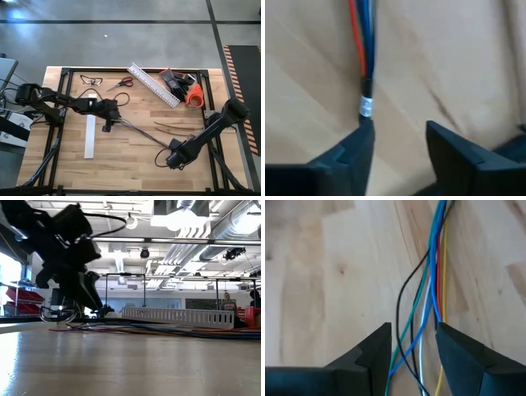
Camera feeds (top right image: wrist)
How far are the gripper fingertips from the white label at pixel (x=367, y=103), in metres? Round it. 0.05 m
